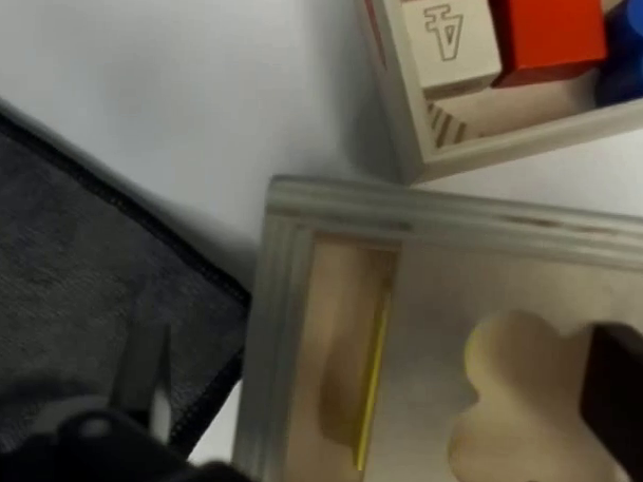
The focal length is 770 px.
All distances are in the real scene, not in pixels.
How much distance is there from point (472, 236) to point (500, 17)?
13.5 cm

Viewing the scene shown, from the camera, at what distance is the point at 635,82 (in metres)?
0.260

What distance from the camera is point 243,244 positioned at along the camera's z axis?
29.1 cm

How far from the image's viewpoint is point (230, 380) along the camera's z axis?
0.262 m

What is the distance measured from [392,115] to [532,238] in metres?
0.122

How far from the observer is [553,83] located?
29.0 centimetres

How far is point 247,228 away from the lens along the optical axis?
0.957ft

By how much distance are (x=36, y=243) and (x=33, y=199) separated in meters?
0.017

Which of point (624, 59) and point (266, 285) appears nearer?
point (266, 285)

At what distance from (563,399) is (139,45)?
8.02 inches

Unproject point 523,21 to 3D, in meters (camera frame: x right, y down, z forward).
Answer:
(0.064, -0.071, 0.263)

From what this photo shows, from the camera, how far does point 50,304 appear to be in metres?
0.284

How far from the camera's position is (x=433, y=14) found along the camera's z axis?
262 mm

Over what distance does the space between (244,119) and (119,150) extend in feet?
0.162

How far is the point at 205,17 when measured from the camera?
294 millimetres

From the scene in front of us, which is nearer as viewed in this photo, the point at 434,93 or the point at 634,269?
the point at 634,269

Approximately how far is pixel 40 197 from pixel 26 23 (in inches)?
2.72

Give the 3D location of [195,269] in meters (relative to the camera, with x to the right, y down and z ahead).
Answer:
(-0.045, 0.010, 0.272)

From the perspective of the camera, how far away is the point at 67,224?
0.284 meters

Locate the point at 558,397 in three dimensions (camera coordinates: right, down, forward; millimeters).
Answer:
(49, 33, 169)

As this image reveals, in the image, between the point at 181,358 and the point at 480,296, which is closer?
the point at 480,296
